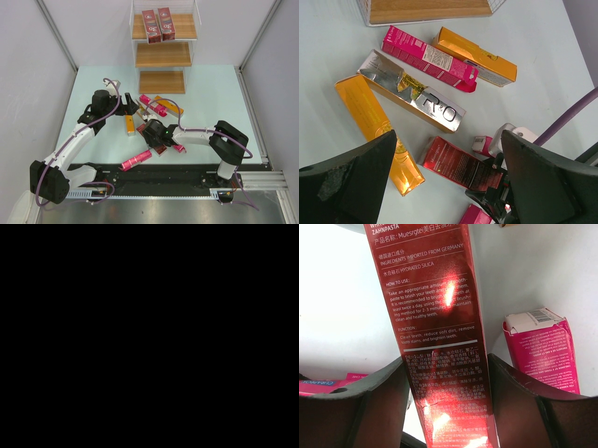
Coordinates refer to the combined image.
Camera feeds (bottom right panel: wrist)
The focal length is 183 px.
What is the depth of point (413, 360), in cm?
11.4
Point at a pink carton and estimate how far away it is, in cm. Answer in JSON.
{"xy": [542, 350], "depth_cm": 11.8}
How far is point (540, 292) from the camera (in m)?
0.135
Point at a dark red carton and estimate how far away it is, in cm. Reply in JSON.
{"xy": [439, 340], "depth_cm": 10.8}
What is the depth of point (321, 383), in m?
0.154
